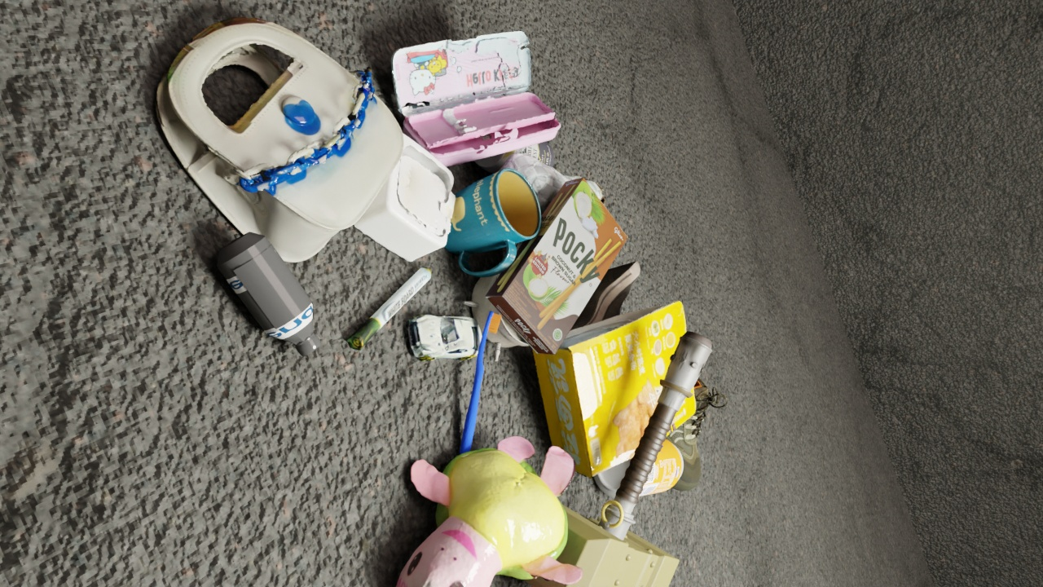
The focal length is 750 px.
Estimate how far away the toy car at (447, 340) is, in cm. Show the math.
Edge pixels: (407, 337), (479, 334)
Physical span across the line of sight: about 7.8 cm
Span in pixels = sqrt((479 - 407)^2 + (337 - 334)^2) = 72 px
Distance from the camera = focal length * physical span / span in pixels = 750 * 7.8 / 72 = 81.2 cm
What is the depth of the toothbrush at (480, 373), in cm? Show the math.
Edge pixels: (493, 312), (462, 453)
Physical span across the line of sight: about 15.7 cm
Span in pixels = sqrt((493 - 462)^2 + (453 - 312)^2) = 144 px
Distance from the camera = focal length * physical span / span in pixels = 750 * 15.7 / 144 = 81.8 cm
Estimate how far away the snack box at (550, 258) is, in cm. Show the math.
Edge pixels: (604, 204), (514, 331)
Physical span across the line of sight: about 18.2 cm
Span in pixels = sqrt((604 - 514)^2 + (331 - 204)^2) = 156 px
Distance from the camera = focal length * physical span / span in pixels = 750 * 18.2 / 156 = 87.5 cm
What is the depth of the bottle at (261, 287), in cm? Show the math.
Edge pixels: (231, 242), (314, 350)
Physical span across the line of sight: about 11.4 cm
Span in pixels = sqrt((314 - 231)^2 + (350 - 242)^2) = 136 px
Distance from the camera = focal length * physical span / span in pixels = 750 * 11.4 / 136 = 62.9 cm
